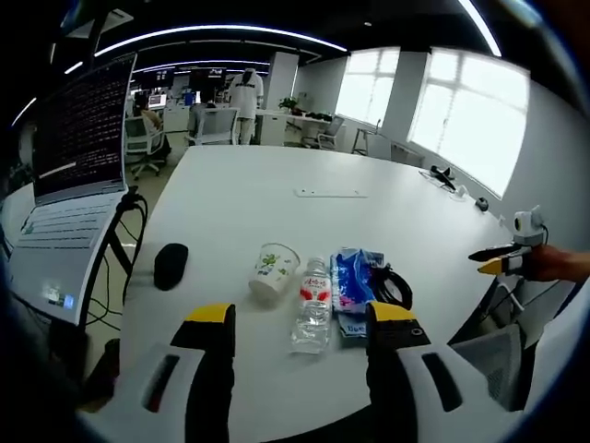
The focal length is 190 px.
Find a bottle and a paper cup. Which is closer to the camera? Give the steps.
Bottle: pixel (310, 334), depth ≈ 25.8 cm
Paper cup: pixel (277, 263), depth ≈ 30.3 cm
Depths: 25.8 < 30.3
Closer to the camera: bottle
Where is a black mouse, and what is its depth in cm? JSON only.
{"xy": [171, 258], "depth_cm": 29.6}
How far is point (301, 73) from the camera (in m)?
5.583
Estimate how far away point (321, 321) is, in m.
0.256
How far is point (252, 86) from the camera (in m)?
2.148
